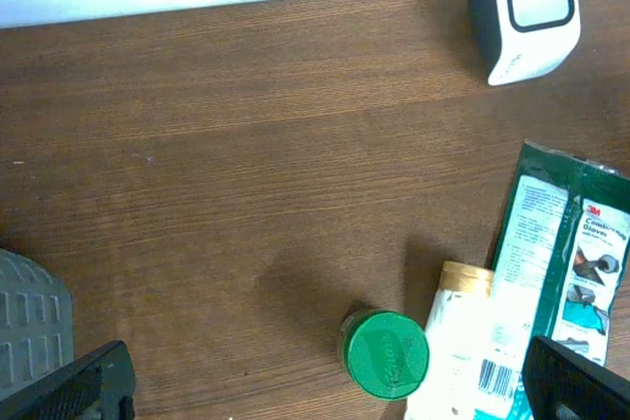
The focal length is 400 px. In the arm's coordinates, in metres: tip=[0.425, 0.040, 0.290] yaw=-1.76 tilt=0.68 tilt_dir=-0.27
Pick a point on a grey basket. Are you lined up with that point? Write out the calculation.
Grey basket: pixel (5, 303)
Spot straight below the gripper: (307, 321)
Error right in the picture ≈ -0.201 m
Error up in the picture ≈ 0.012 m
Picture right, in the arm's axes = (cos(yaw), sin(yaw)) = (cos(-1.76), sin(-1.76)) = (-0.188, -0.982)
Picture up, in the arm's axes = (-sin(yaw), cos(yaw)) = (0.982, -0.188)
Move = error right × picture right + error up × picture up = -0.201 × (-0.188, -0.982) + 0.012 × (0.982, -0.188) = (0.050, 0.195) m
Goal = tip + move = (0.425, 0.040) + (0.050, 0.195) = (0.475, 0.235) m
Distance to move = √(0.050² + 0.195²) = 0.201 m
Lined up (within 0.02 m)? 0.201 ≥ 0.02, so no
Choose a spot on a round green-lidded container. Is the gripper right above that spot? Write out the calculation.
Round green-lidded container: pixel (382, 347)
Spot straight below the gripper: (307, 321)
Error right in the picture ≈ 0.057 m
Error up in the picture ≈ -0.018 m
Picture right, in the arm's axes = (cos(yaw), sin(yaw)) = (cos(-1.76), sin(-1.76)) = (-0.188, -0.982)
Picture up, in the arm's axes = (-sin(yaw), cos(yaw)) = (0.982, -0.188)
Move = error right × picture right + error up × picture up = 0.057 × (-0.188, -0.982) + (-0.018) × (0.982, -0.188) = (-0.028, -0.053) m
Goal = tip + move = (0.425, 0.040) + (-0.028, -0.053) = (0.397, -0.013) m
Distance to move = √((-0.028)² + (-0.053)²) = 0.060 m
Lined up (within 0.02 m)? 0.060 ≥ 0.02, so no
